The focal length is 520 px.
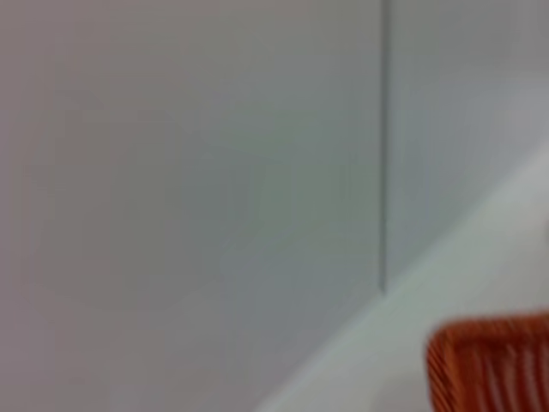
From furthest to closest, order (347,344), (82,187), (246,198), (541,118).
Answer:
(541,118) → (347,344) → (246,198) → (82,187)

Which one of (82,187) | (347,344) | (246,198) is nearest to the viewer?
(82,187)

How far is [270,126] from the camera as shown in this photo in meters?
0.357

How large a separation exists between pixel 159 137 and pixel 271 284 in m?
0.183

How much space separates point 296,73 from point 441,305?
30.7 cm

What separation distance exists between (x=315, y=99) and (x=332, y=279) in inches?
7.71

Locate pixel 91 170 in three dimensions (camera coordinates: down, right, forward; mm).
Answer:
(-19, -91, 268)

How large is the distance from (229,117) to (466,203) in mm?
449

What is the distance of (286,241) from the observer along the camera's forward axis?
42.3 centimetres

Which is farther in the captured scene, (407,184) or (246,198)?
(407,184)

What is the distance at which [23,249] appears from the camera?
0.256 meters

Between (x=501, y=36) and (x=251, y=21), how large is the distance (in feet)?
1.302

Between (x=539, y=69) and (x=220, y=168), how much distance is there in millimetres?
599

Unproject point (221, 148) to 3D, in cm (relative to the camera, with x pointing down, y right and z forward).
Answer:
(-3.8, -3.0, 33.1)

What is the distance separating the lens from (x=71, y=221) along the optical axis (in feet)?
0.887

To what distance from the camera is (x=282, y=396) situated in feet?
1.524

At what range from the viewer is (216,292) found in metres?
0.380

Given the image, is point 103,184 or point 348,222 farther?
point 348,222

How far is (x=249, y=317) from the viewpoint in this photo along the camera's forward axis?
1.387 feet

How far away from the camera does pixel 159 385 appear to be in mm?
369

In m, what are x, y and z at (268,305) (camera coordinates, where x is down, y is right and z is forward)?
(0.081, 0.000, 0.439)

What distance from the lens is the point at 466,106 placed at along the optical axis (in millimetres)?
592

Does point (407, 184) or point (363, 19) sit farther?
point (407, 184)
